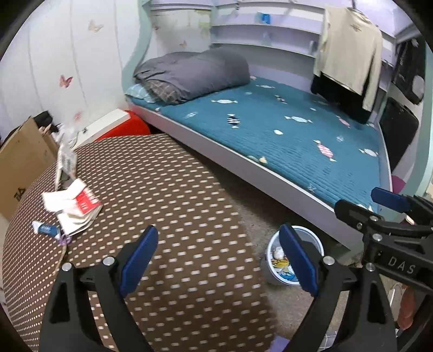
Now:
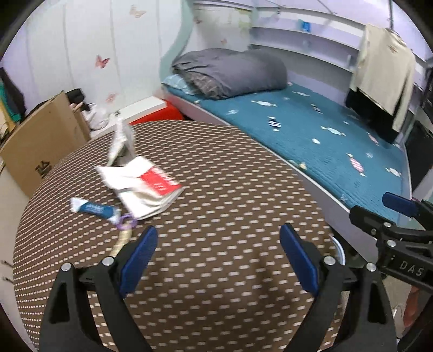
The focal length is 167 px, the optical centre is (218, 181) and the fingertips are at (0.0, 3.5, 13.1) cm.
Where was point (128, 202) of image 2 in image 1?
[62, 221]
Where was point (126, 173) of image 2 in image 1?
[65, 196]
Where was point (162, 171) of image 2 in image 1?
[90, 190]
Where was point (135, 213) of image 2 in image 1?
[66, 231]
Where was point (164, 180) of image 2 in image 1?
[89, 199]
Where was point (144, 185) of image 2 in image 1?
[75, 205]
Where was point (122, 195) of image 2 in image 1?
[59, 216]
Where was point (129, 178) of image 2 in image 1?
[67, 200]
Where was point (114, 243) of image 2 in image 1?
[59, 257]
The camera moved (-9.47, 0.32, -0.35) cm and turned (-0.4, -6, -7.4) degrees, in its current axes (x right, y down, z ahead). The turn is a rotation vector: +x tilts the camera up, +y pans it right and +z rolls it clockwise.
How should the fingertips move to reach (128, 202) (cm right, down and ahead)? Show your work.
Match in image 1: (62, 221)
Lens distortion: too large to triangulate
Depth ≈ 16.8 cm
Right of the camera ≈ -10.0 cm
Down from the camera ≈ 2.3 cm
Offset = (right, down, depth) - fingertips = (-10.0, 2.3, 16.8) - (0.0, 3.5, 13.1) = (-10.0, -1.2, 3.7) cm
Is that point where the fingertips would close? no
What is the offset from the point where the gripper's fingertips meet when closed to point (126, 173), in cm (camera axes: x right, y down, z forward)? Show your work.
Match in image 1: (65, 196)
Lens distortion: too large to triangulate
Depth ≈ 20.6 cm
Right of the camera ≈ -12.7 cm
Down from the camera ≈ -1.0 cm
Offset = (right, down, depth) - fingertips = (-12.7, -1.0, 20.6) - (0.0, 3.5, 13.1) = (-12.7, -4.5, 7.5) cm
Is that point where the fingertips would close? no
